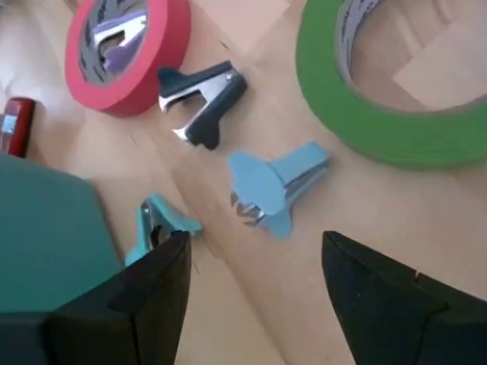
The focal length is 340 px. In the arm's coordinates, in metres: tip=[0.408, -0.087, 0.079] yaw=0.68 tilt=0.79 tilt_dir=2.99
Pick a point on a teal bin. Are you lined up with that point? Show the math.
Teal bin: at (4, 250)
Going straight down, the gripper lands at: (337, 252)
Gap right in the picture ~ -0.150 m
Gap up in the picture ~ 0.002 m
Picture right, in the arm's axes = (cos(yaw), sin(yaw)) = (cos(0.68), sin(0.68)) = (0.778, 0.629)
Picture up, in the arm's axes = (-sin(yaw), cos(yaw)) = (-0.629, 0.778)
Move = gap right * picture right + gap up * picture up = -0.150 * (0.778, 0.629) + 0.002 * (-0.629, 0.778) = (-0.118, -0.093) m
Goal = tip + move = (0.408, -0.087) + (-0.118, -0.093) = (0.290, -0.180) m
Length of the move = sqrt((-0.118)**2 + (-0.093)**2) = 0.150 m
Lined up (within 0.02 m)? 0.150 >= 0.02, so no
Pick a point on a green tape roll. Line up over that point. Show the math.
Green tape roll: at (460, 135)
Going straight down, the gripper lands at: (337, 252)
Gap right in the picture ~ 0.059 m
Gap up in the picture ~ 0.043 m
Picture right, in the arm's axes = (cos(yaw), sin(yaw)) = (cos(0.68), sin(0.68)) = (0.778, 0.629)
Picture up, in the arm's axes = (-sin(yaw), cos(yaw)) = (-0.629, 0.778)
Move = gap right * picture right + gap up * picture up = 0.059 * (0.778, 0.629) + 0.043 * (-0.629, 0.778) = (0.019, 0.071) m
Goal = tip + move = (0.408, -0.087) + (0.019, 0.071) = (0.427, -0.016) m
Length of the move = sqrt(0.019**2 + 0.071**2) = 0.073 m
Lined up to begin with (within 0.02 m)? 0.073 >= 0.02, so no
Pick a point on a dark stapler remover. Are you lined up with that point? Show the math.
Dark stapler remover: at (218, 82)
Going straight down, the gripper lands at: (337, 252)
Gap right in the picture ~ -0.059 m
Gap up in the picture ~ 0.105 m
Picture right, in the arm's axes = (cos(yaw), sin(yaw)) = (cos(0.68), sin(0.68)) = (0.778, 0.629)
Picture up, in the arm's axes = (-sin(yaw), cos(yaw)) = (-0.629, 0.778)
Move = gap right * picture right + gap up * picture up = -0.059 * (0.778, 0.629) + 0.105 * (-0.629, 0.778) = (-0.112, 0.045) m
Goal = tip + move = (0.408, -0.087) + (-0.112, 0.045) = (0.296, -0.042) m
Length of the move = sqrt((-0.112)**2 + 0.045**2) = 0.121 m
Lined up (within 0.02 m)? 0.121 >= 0.02, so no
